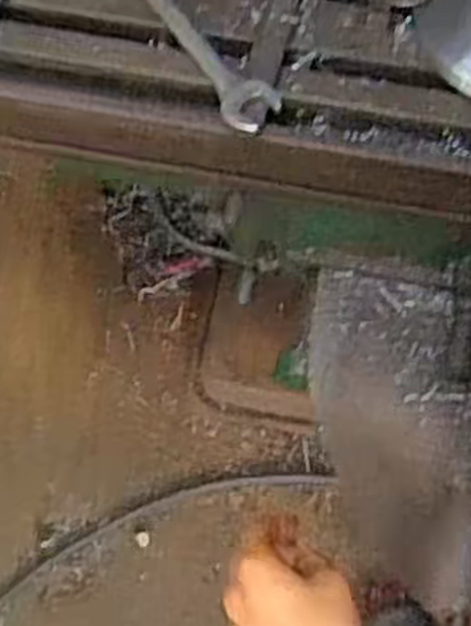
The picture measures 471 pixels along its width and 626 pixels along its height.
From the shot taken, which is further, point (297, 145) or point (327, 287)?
point (327, 287)

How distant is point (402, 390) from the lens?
2.449 feet

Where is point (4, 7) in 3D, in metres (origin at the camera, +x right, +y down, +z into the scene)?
(-0.164, -0.218, 0.683)

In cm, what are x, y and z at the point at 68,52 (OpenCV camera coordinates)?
(-11.8, -18.4, 67.6)

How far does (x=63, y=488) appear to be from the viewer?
150.3cm

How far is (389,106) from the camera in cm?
65.1

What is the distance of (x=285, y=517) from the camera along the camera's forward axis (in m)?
1.474

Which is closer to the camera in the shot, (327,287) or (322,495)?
(327,287)

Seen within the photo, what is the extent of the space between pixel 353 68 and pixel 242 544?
0.947m

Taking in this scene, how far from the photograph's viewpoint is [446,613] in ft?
2.423

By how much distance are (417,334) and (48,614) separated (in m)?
0.895

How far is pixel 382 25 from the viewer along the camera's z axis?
0.672 metres

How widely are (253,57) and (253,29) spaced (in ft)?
0.085

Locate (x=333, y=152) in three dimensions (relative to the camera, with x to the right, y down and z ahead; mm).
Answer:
(65, -107, 636)

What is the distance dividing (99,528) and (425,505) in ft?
2.779

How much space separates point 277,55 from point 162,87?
0.083 m

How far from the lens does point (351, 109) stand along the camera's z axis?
65.2 cm

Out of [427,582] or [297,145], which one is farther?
[427,582]

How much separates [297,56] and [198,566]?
976mm

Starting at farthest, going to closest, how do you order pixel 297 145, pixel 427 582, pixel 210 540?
pixel 210 540 > pixel 427 582 > pixel 297 145

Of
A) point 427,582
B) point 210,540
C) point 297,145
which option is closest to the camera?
point 297,145

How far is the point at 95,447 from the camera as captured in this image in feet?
5.022

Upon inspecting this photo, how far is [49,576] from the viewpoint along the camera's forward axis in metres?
1.447
